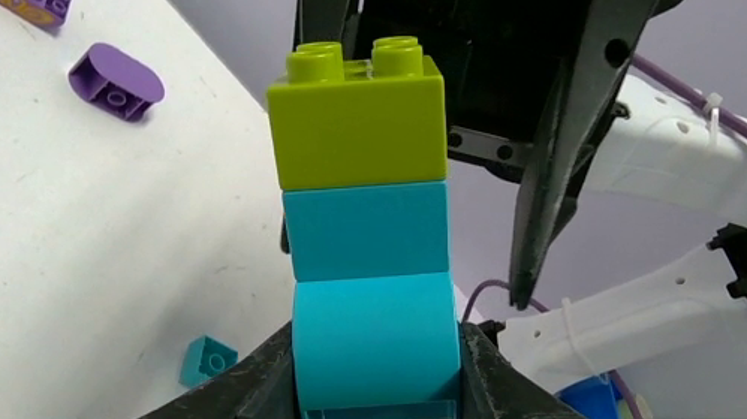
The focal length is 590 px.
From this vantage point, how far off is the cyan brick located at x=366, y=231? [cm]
11.7 centimeters
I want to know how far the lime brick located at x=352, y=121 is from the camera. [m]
0.107 meters
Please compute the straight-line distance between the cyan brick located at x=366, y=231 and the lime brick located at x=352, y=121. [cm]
2.2 centimeters
